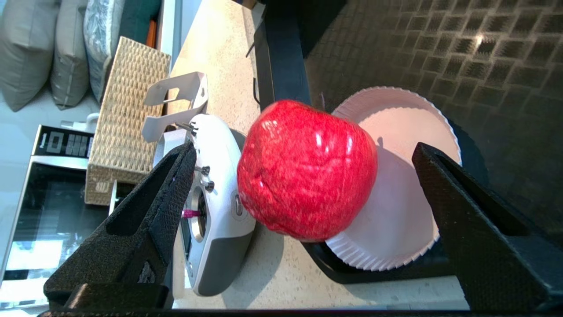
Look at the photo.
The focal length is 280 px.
| depth at the white paper plate at pixel (409, 206) | 15.0 cm |
| depth at the white remote controller at pixel (220, 211) | 24.0 cm |
| depth at the point at (62, 22) | 113.7 cm |
| depth at the point at (292, 296) | 23.0 cm |
